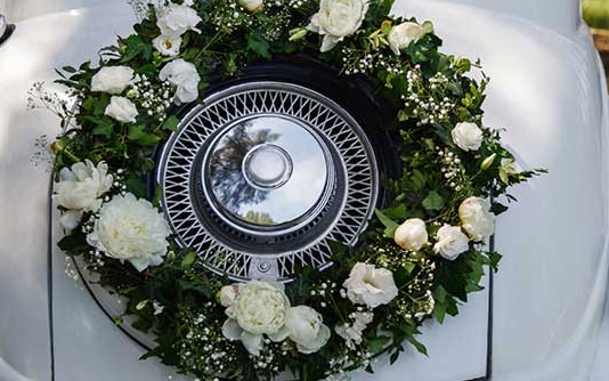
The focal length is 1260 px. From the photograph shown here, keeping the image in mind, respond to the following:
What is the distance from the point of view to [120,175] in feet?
9.45

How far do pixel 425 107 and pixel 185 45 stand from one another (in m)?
0.59

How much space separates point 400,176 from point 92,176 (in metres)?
0.71

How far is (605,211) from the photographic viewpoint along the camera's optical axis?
326cm

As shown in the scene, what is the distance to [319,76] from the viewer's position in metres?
2.97

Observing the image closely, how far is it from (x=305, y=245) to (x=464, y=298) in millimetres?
393

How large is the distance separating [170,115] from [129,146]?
0.12 metres

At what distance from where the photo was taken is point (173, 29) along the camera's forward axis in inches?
118

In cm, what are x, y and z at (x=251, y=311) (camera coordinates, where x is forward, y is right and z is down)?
(278, -12, 27)

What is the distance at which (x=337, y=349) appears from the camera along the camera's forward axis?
2.88 metres

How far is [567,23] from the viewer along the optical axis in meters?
3.60

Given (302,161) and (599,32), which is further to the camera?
(599,32)

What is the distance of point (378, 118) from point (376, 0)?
0.31 metres

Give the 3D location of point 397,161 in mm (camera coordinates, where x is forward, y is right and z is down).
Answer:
(2940, 218, -68)

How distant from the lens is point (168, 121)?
2896 mm

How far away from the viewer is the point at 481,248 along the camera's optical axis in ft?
9.75

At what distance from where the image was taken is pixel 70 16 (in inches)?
133

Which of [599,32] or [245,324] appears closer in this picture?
[245,324]

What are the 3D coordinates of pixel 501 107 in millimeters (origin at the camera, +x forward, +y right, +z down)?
(3145, 495, -208)

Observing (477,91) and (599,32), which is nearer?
(477,91)

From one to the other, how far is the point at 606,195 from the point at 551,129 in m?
0.27
